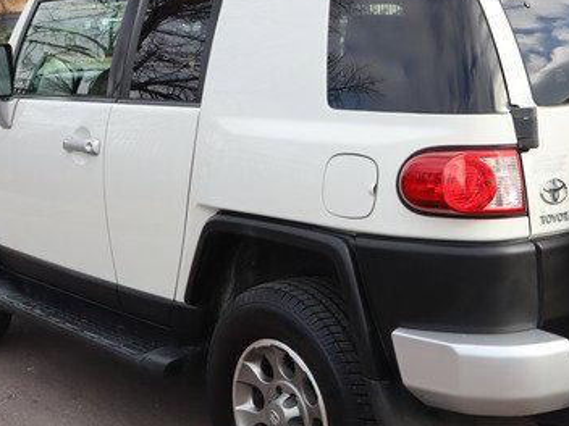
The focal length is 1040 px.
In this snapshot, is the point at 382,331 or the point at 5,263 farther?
the point at 5,263

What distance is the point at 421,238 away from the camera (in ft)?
9.65

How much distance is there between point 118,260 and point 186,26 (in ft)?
3.16

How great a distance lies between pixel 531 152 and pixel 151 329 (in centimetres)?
186

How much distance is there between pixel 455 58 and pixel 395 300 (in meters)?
0.72

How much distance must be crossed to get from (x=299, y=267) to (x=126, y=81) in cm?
112

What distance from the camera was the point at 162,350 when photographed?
394cm

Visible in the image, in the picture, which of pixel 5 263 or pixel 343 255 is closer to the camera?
pixel 343 255

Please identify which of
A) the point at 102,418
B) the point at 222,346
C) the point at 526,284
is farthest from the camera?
the point at 102,418

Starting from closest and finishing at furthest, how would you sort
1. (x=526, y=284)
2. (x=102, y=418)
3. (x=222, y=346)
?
(x=526, y=284), (x=222, y=346), (x=102, y=418)

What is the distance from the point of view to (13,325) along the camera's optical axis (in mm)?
6050

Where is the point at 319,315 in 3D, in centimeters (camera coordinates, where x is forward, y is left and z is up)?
(323, -11, -32)

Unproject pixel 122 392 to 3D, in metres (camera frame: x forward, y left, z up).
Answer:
(4.91, 0.75, -0.83)

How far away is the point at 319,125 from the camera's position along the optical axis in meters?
3.25

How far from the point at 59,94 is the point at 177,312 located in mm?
1282

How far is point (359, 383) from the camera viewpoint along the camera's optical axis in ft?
10.3

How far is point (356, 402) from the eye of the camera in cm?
313

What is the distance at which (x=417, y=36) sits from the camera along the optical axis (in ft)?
10.1

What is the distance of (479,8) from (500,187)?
1.78 feet

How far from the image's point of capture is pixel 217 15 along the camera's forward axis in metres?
3.73

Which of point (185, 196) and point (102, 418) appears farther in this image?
point (102, 418)

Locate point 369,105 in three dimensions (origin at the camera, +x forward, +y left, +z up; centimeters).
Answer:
(314, -26, 33)

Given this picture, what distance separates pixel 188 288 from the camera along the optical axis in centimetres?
382
